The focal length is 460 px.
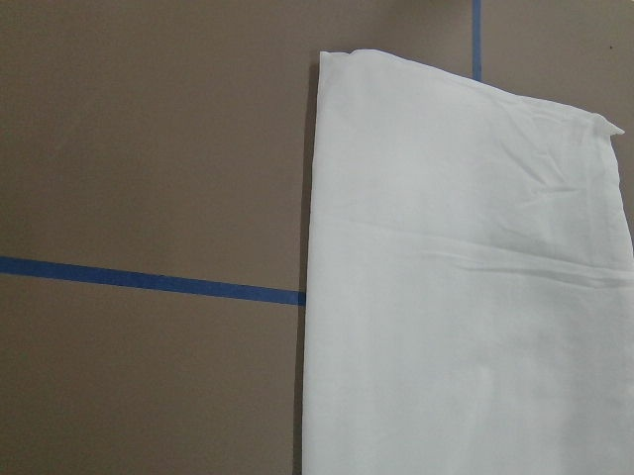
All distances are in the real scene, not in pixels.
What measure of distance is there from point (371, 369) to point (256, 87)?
0.759ft

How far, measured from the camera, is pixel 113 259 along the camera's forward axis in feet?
0.97

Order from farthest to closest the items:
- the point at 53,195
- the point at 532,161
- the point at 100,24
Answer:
the point at 532,161
the point at 100,24
the point at 53,195

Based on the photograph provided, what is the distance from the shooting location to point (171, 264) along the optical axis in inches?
12.15

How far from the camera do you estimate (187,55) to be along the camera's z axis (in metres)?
0.34

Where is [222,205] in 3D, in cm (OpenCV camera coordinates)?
(-6.8, -2.5, 32.9)

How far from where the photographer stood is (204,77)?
34.4cm

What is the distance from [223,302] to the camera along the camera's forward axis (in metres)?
0.32

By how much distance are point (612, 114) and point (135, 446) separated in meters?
0.55

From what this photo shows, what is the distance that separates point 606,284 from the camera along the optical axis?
0.44 meters

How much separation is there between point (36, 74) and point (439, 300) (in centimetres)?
33.3

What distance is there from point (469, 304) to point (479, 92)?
199 millimetres

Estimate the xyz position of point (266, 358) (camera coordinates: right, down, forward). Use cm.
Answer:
(-3.5, 8.1, 31.6)

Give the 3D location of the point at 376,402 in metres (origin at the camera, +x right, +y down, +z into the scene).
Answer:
(0.043, 0.118, 0.334)

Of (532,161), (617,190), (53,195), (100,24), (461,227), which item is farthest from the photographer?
(617,190)

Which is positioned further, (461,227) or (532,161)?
(532,161)

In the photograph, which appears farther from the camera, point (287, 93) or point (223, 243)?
point (287, 93)

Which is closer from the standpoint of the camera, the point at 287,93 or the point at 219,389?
the point at 219,389

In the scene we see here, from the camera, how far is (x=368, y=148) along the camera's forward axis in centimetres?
37.7

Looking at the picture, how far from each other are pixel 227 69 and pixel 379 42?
0.14 m

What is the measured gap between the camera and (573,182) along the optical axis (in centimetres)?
44.9

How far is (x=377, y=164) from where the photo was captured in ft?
1.24

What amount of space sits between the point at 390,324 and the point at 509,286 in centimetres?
12.2
